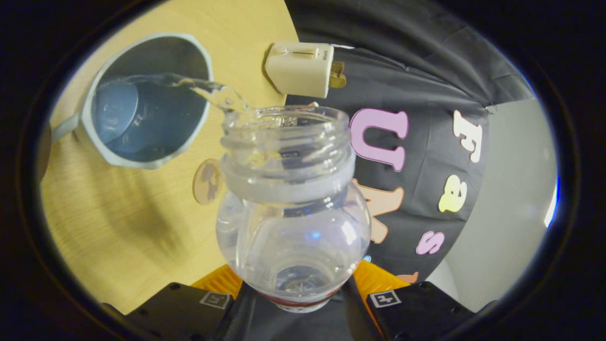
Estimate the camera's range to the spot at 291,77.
16.3 inches

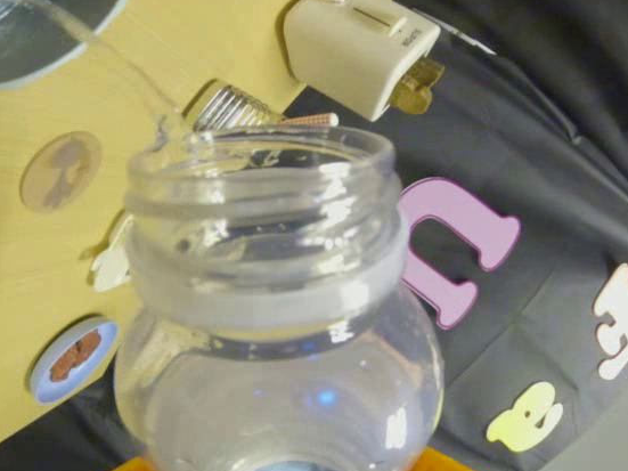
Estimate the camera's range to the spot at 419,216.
32.7 inches

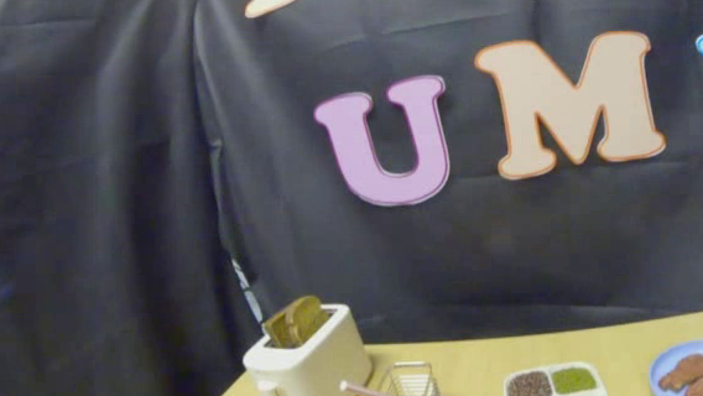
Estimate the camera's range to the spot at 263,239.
43.9 inches

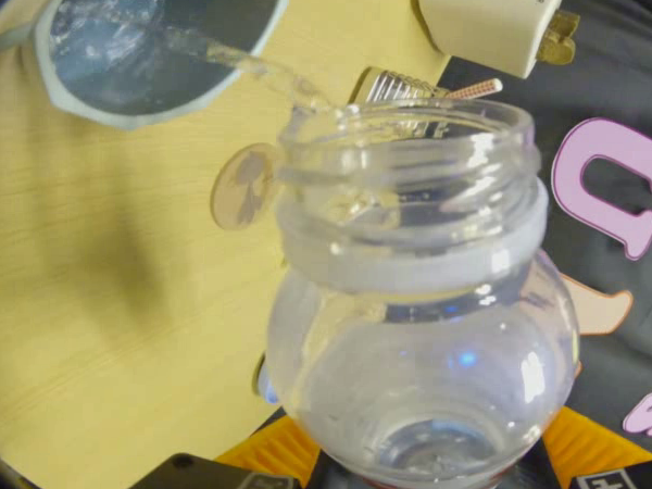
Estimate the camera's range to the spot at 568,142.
24.7 inches

